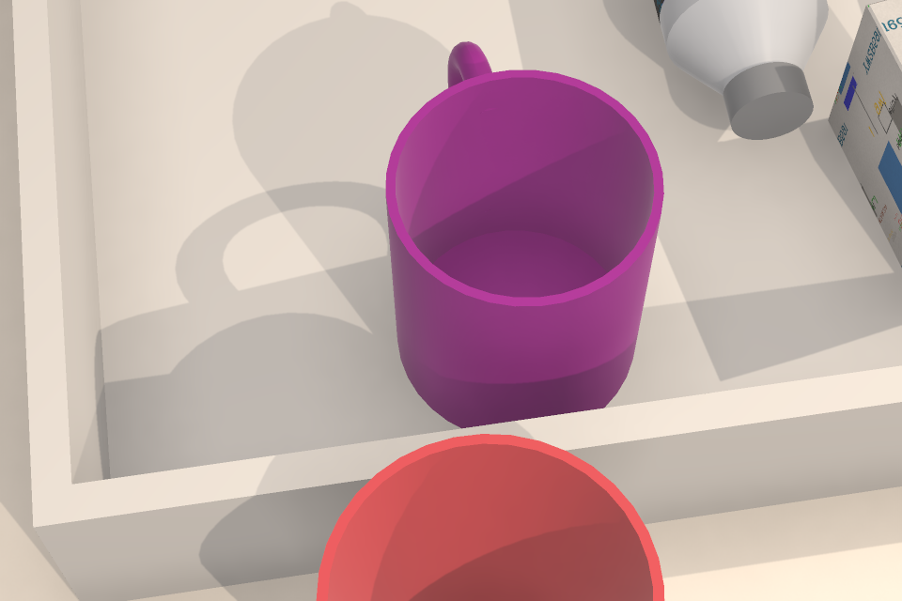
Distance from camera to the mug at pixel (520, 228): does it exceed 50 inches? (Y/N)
N
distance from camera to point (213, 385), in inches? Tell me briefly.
The camera is separated from point (213, 385) by 23.7 inches.
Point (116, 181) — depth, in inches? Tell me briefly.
From where the picture was taken, point (116, 181) is about 25.2 inches away.
